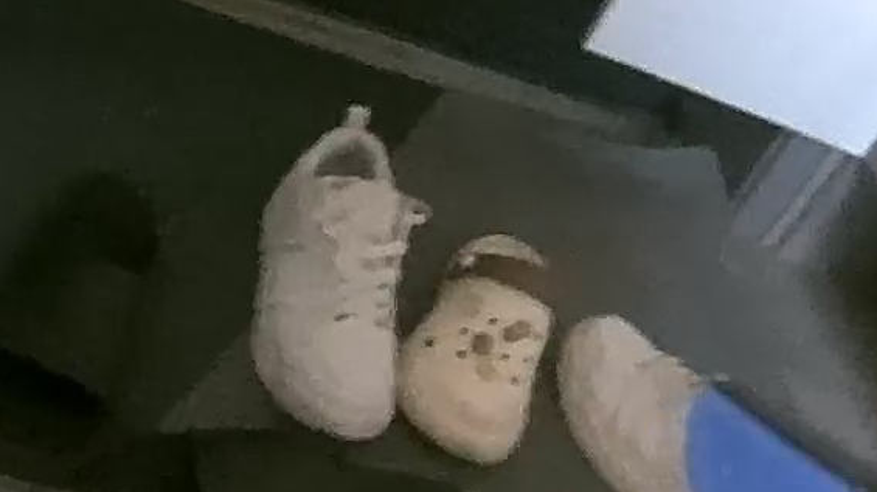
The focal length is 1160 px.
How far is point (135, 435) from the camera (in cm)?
75.9
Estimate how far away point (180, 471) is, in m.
0.724
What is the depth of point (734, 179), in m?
1.301
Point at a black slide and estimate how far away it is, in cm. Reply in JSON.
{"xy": [44, 357], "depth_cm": 71.7}
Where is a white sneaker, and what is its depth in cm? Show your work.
Position in the image: (337, 218)
Opposite edges: (261, 258), (398, 280)
Size in pixels = √((398 - 261)² + (280 - 258)²) = 139 px
Actual size ≈ 10.9 cm
Depth = focal length · actual size / size in pixels = 1160 · 10.9 / 139 = 91.0 cm
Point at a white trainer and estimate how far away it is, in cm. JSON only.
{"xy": [623, 393], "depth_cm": 91.4}
